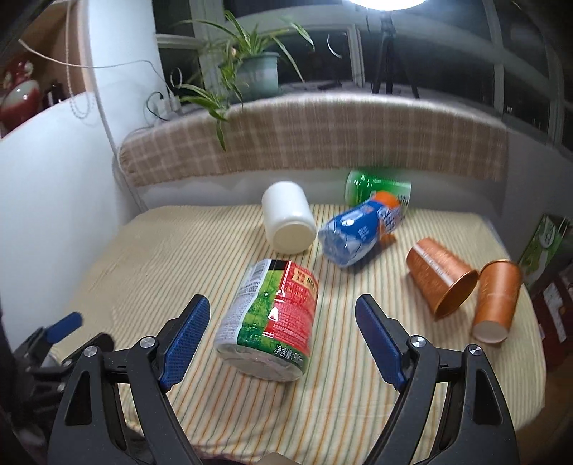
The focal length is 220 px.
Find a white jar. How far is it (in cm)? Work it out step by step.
Position in the image: (288, 222)
Opposite edges: (264, 223), (312, 212)
Size in pixels = sqrt((312 - 264)**2 + (223 - 212)**2) = 49 px
Physical size ~ 6.7 cm
Depth = focal length * physical size / size in pixels = 220 * 6.7 / 49 = 30.1 cm
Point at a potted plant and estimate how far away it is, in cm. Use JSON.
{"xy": [250, 68], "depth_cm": 37.8}
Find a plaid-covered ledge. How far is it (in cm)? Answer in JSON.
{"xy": [322, 136], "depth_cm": 35.1}
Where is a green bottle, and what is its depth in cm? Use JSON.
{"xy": [376, 184], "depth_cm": 34.0}
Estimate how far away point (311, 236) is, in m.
0.295
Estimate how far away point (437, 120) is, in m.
0.273
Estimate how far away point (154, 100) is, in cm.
52.0
